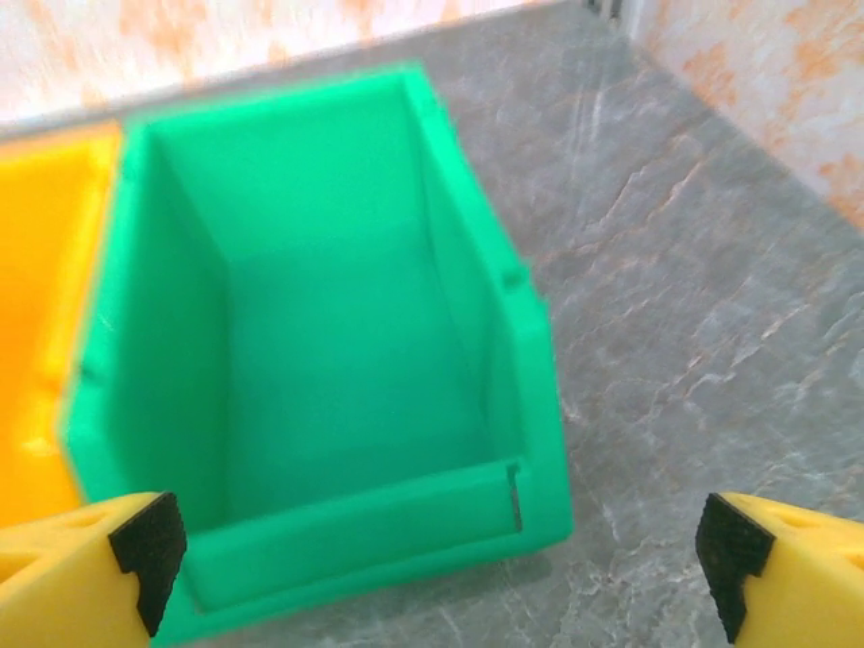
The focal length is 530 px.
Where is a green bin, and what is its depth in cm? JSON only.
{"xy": [466, 258], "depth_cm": 17.0}
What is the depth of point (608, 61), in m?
0.356
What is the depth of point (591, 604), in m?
0.164
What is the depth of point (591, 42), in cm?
37.3
